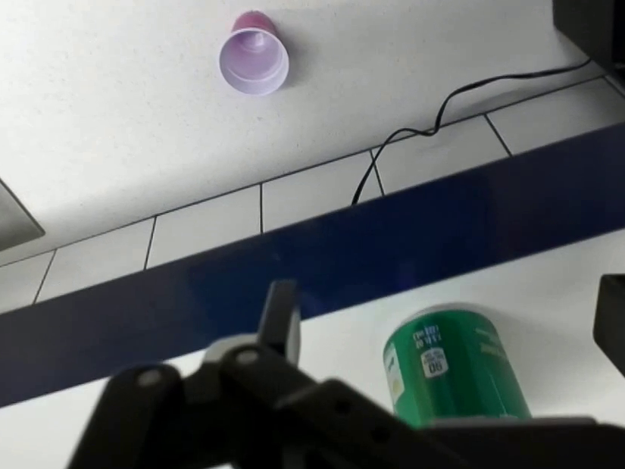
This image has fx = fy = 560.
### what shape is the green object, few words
cylinder, like a can

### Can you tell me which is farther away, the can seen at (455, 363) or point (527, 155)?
Point (527, 155)

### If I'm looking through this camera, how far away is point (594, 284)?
25.6 centimetres

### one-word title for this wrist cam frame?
Countertop

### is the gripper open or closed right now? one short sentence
The gripper looks open, with a wide gap between its black fingers.

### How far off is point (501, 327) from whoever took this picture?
27.0 centimetres

